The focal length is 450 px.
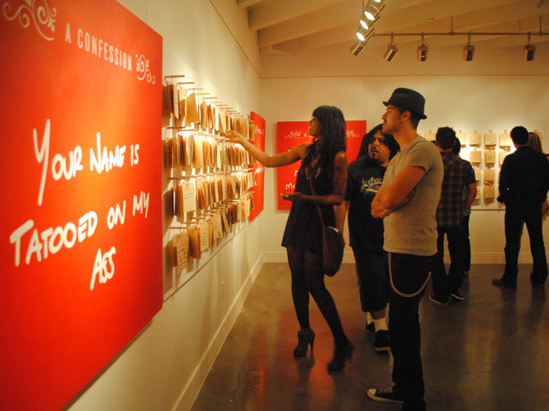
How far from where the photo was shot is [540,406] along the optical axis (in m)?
2.50

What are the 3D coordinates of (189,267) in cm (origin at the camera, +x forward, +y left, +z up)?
(243, 46, -34)

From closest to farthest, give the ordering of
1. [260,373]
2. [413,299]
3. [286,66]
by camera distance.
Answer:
1. [413,299]
2. [260,373]
3. [286,66]

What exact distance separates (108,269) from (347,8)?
4.28m

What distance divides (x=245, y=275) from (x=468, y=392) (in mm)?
2488

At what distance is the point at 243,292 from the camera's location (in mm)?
4444

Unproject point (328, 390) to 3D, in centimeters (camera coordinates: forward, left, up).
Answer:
(266, -32, -110)

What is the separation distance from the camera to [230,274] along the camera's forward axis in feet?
12.1

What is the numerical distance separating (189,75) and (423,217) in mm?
1425

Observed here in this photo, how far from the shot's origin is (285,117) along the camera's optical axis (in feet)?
20.8

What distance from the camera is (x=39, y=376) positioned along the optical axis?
3.39 feet

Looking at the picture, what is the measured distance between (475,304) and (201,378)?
2.94 metres

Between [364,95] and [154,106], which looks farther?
[364,95]

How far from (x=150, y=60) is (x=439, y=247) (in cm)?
384

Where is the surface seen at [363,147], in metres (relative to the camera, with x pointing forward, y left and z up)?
(3.31, -0.65, 0.43)

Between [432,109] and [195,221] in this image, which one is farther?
[432,109]

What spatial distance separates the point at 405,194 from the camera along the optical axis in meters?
2.08

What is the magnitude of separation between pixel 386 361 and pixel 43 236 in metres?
2.61

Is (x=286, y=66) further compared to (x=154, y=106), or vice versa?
(x=286, y=66)

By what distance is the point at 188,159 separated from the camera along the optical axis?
88.5 inches

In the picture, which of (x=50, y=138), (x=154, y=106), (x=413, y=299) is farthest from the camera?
(x=413, y=299)

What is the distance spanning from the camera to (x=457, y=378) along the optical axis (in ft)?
9.35

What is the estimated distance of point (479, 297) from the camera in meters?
4.64
